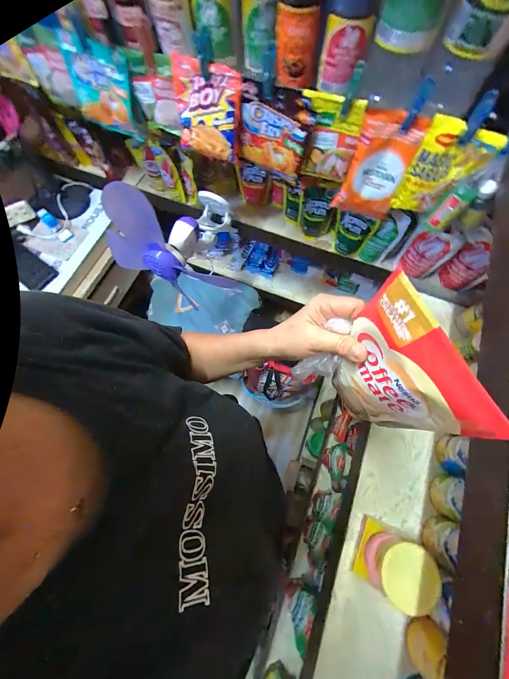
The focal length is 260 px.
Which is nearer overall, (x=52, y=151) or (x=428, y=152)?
(x=428, y=152)

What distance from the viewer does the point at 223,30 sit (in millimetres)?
387

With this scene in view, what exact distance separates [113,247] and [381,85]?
0.526m

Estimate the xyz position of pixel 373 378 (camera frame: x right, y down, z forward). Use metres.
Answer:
(0.107, 0.035, 0.240)

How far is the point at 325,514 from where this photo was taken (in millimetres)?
660

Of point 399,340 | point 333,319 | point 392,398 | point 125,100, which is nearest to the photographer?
point 399,340

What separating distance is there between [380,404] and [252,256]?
2.836 feet

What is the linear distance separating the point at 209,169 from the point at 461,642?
87.4cm

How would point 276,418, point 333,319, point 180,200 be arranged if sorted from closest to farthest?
1. point 333,319
2. point 180,200
3. point 276,418

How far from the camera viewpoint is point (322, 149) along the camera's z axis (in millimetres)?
430

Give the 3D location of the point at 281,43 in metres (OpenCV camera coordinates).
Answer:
(0.036, -0.403, 0.361)

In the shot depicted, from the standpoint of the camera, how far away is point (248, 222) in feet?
2.275

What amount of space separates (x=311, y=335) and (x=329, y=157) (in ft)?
1.136

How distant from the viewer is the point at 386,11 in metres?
0.291

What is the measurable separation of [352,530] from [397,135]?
643 mm

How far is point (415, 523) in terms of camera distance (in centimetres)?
48.3

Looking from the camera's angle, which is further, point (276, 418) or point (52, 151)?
point (276, 418)

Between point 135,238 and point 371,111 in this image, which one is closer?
point 371,111

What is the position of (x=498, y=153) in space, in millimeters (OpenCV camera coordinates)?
(324, -245, 351)

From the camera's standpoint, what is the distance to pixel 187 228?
53.0 centimetres

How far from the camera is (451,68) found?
0.332 metres

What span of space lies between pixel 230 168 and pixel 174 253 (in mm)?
328

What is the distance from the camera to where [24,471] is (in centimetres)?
15.1
